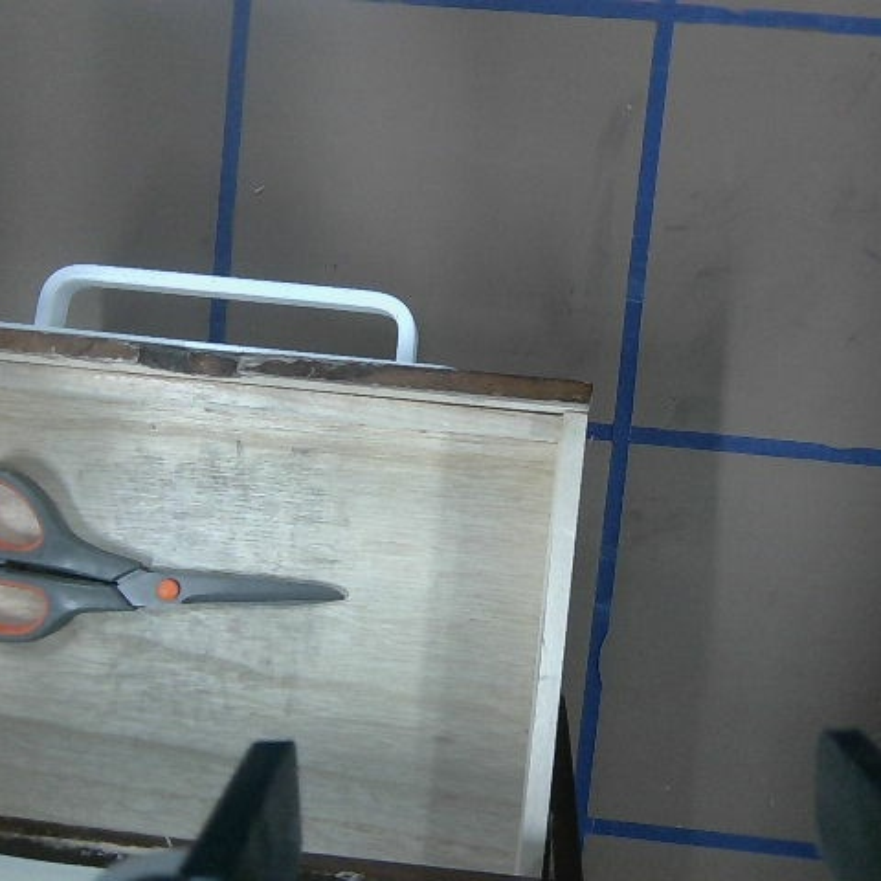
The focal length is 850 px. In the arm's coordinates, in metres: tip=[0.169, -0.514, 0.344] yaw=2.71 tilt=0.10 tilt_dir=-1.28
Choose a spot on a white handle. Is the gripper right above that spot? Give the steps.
White handle: pixel (70, 279)
Going straight down, the gripper lands at: (550, 570)
Error right in the image ≈ -0.210 m
Error up in the image ≈ 0.129 m
Image right, in the arm's axes = (cos(yaw), sin(yaw)) = (cos(2.71), sin(2.71)) = (-0.908, 0.418)
Image up, in the arm's axes = (-sin(yaw), cos(yaw)) = (-0.418, -0.908)
Move = error right * image right + error up * image up = -0.210 * (-0.908, 0.418) + 0.129 * (-0.418, -0.908) = (0.137, -0.205) m
Goal = tip + move = (0.169, -0.514) + (0.137, -0.205) = (0.306, -0.719) m
Distance to move = sqrt(0.137^2 + (-0.205)^2) = 0.247 m
Lined up (within 0.02 m)? 0.247 >= 0.02, so no
